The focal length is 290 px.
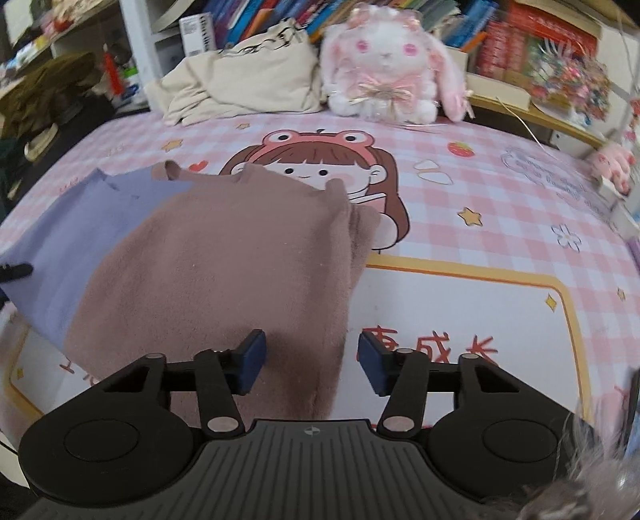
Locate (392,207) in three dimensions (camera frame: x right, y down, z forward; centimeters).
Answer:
(7.6, -5.5, 26.4)

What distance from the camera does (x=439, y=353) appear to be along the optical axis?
0.578ft

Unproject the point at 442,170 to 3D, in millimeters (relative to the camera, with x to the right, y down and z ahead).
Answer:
(150, -110, 303)

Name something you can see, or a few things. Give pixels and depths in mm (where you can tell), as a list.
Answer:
- plush rabbit (384, 64): 310 mm
- brown fleece garment (224, 260)
- cream garment (248, 76): 412 mm
- printed cartoon girl (320, 168): 310 mm
- lavender knit garment (60, 240)

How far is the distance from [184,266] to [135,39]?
1.803 feet

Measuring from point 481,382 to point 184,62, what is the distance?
0.595m

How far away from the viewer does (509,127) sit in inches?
15.29

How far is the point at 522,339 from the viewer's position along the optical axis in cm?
17.3

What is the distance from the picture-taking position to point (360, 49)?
0.307 m

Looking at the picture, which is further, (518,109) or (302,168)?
(518,109)

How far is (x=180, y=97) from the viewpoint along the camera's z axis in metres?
0.433

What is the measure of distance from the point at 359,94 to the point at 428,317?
0.318 metres

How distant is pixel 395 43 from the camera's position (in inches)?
11.19

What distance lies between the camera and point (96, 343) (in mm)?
147

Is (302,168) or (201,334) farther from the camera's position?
(302,168)

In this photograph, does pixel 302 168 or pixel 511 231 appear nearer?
pixel 511 231

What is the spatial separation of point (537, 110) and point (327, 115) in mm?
386

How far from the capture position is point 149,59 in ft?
1.370
